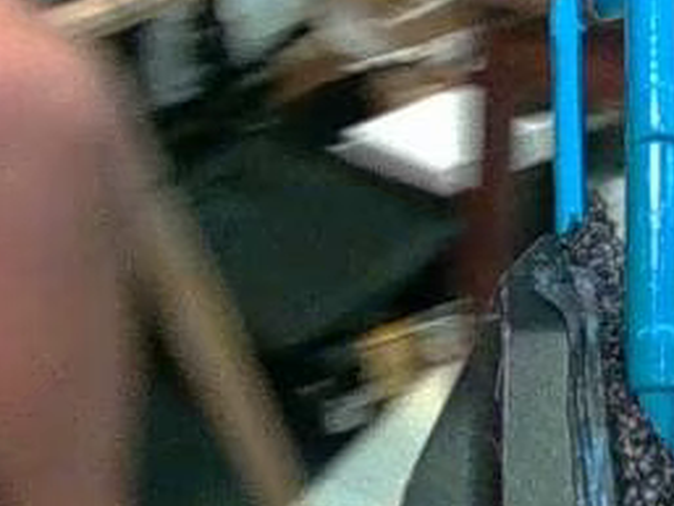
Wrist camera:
the spot at pixel (30, 66)/the spot at pixel (135, 3) farther from lens	The spot at pixel (135, 3).
the spot at pixel (638, 211)/the spot at pixel (27, 271) farther from lens	The spot at pixel (27, 271).
range to the spot at pixel (672, 347)	81 millimeters.
line length the spot at pixel (672, 347) to the spot at pixel (599, 415)	8 millimeters.
measured depth of the spot at pixel (444, 483)	75 millimeters.
